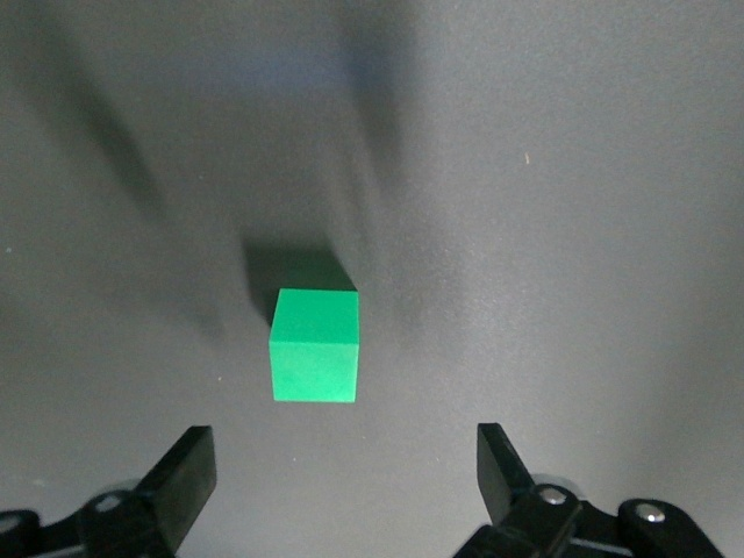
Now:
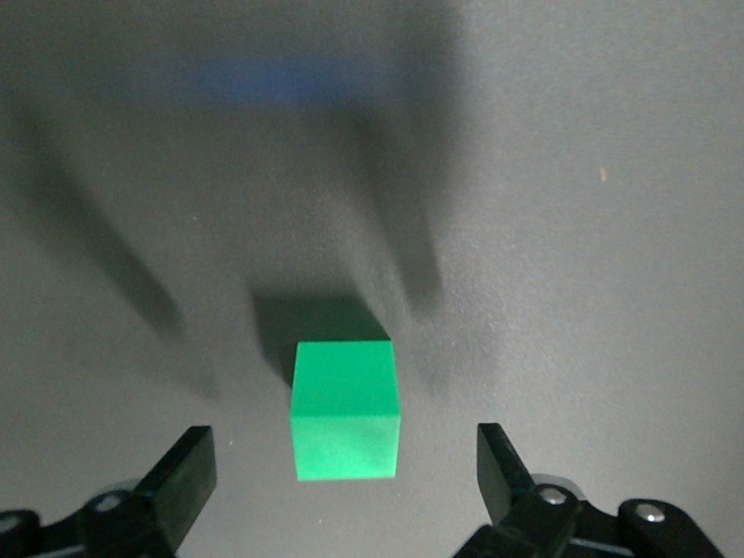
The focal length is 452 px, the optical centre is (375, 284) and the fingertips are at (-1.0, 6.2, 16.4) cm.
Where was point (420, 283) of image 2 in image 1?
[381, 242]
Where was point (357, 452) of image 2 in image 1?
[323, 378]
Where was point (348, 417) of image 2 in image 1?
[317, 344]
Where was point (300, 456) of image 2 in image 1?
[276, 376]
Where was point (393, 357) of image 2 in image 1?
[358, 305]
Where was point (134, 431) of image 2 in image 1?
[139, 363]
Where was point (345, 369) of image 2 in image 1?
[317, 310]
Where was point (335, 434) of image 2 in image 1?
[305, 359]
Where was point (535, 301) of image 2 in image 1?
[476, 263]
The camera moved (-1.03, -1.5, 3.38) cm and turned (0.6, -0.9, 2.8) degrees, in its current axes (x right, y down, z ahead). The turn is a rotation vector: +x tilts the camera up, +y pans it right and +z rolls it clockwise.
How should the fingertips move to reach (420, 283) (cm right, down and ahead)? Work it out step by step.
Match in image 1: (381, 242)
Lens distortion: small
Corrected for the turn = (381, 242) rotated by (-0.6, 0.9, -2.8) degrees = (386, 246)
Shift in y = 246 - 283 = -37 px
Pixels from centre = 246 - 284 = -38 px
Depth = (focal length · move down - pixels from centre · move ahead) / shift = (452 · (-1.5) - (-38) · 3.38) / (-37) = (-678 - (-128.44)) / (-37) = -549.56 / (-37) = 14.9 cm
Right of the camera = (x - centre x) · depth / focal length = (420 - 375) · 14.9 / 452 = 1.5 cm
Down from the camera = (y - centre y) · depth / focal length = (283 - 284) · 14.9 / 452 = 0.0 cm
From the fingertips = (right, down, depth) - fingertips = (1.5, 0.0, 14.9) - (-1.0, 6.2, 16.4) = (2.5, -6.2, -1.5) cm
Between the fingers? no
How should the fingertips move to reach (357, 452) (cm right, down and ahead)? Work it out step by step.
Match in image 1: (323, 378)
Lens distortion: small
Corrected for the turn = (323, 378) rotated by (-0.6, 0.9, -2.8) degrees = (335, 385)
Shift in y = 385 - 452 = -67 px
Pixels from centre = 385 - 284 = 101 px
Depth = (focal length · move down - pixels from centre · move ahead) / shift = (452 · (-1.5) - 101 · 3.38) / (-67) = (-678 - 341.38) / (-67) = -1019.38 / (-67) = 15.2 cm
Right of the camera = (x - centre x) · depth / focal length = (357 - 375) · 15.2 / 452 = -0.6 cm
Down from the camera = (y - centre y) · depth / focal length = (452 - 284) · 15.2 / 452 = 5.6 cm
From the fingertips = (right, down, depth) - fingertips = (-0.6, 5.6, 15.2) - (-1.0, 6.2, 16.4) = (0.4, -0.6, -1.2) cm
Between the fingers? yes
